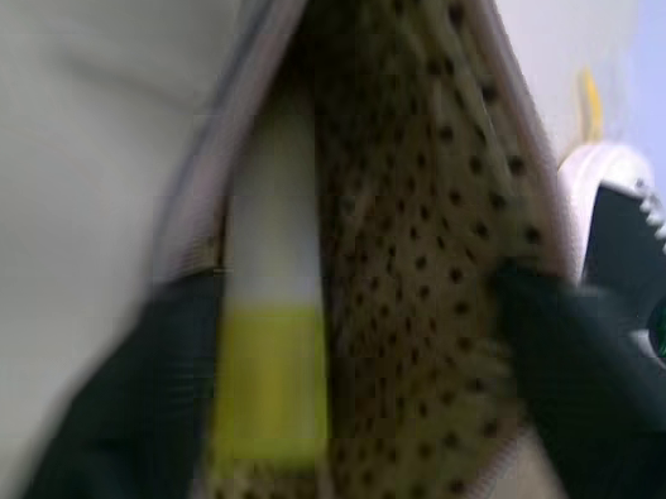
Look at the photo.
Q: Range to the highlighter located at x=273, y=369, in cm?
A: 10.7
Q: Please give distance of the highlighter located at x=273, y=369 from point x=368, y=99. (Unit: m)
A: 0.075
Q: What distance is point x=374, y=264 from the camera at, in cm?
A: 13.7
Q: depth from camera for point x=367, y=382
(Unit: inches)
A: 5.2
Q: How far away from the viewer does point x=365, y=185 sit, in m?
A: 0.141
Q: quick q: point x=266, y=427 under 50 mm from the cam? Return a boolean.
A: False
